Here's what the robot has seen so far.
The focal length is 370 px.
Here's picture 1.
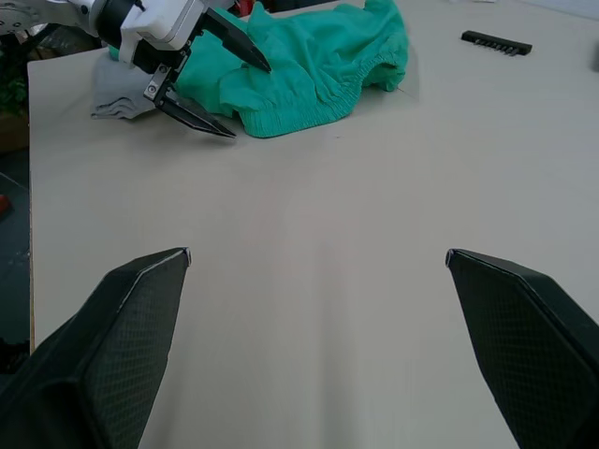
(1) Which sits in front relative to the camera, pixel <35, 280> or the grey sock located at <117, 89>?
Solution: Pixel <35, 280> is nearer the lens.
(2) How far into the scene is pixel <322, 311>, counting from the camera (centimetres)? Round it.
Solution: Roughly 21 centimeters.
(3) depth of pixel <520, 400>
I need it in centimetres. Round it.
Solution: The camera is 7 centimeters from pixel <520, 400>.
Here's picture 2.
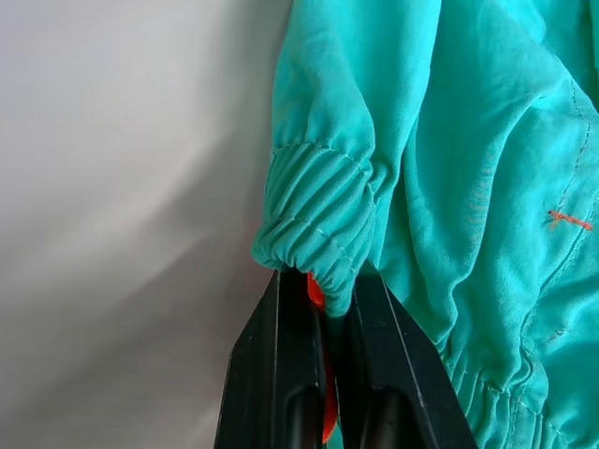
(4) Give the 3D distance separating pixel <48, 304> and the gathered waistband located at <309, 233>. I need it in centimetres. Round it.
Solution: Straight line: 6 centimeters.
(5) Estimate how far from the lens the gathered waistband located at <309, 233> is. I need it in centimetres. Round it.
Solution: Roughly 7 centimeters.
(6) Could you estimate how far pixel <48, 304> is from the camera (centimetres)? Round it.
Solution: About 8 centimeters.
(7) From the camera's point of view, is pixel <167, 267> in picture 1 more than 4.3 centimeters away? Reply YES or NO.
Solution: YES
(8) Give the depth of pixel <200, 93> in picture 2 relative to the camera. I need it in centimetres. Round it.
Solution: Its depth is about 10 centimeters.
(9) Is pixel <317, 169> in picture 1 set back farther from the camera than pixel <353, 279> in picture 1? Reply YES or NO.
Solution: YES
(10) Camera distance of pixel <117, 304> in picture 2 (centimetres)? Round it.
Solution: Pixel <117, 304> in picture 2 sits about 9 centimeters away.
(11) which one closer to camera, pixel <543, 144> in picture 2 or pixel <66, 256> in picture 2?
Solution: Pixel <66, 256> in picture 2 is closer to the camera.
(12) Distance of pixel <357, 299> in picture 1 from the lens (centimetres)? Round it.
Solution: About 21 centimeters from the camera.
